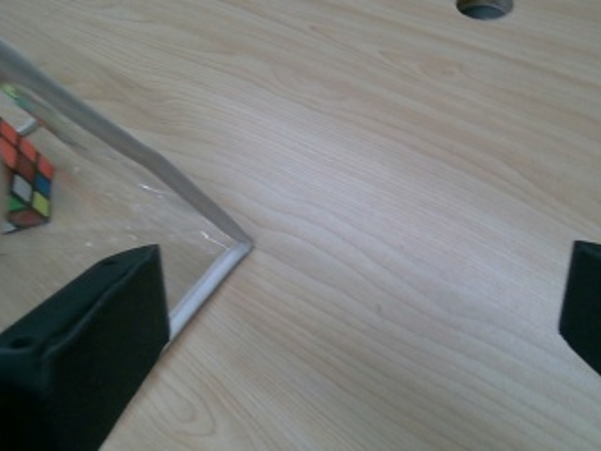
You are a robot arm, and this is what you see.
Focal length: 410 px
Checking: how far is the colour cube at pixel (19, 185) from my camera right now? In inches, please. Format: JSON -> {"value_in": 11.4}
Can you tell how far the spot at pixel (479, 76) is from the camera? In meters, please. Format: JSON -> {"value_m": 0.309}
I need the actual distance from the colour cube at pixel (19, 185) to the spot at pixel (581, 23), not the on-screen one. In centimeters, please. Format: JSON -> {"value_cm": 44.7}
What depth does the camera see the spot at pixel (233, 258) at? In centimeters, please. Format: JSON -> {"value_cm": 26.2}
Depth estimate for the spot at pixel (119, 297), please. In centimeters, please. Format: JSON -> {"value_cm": 7.1}
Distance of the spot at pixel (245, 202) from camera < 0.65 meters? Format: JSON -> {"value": true}
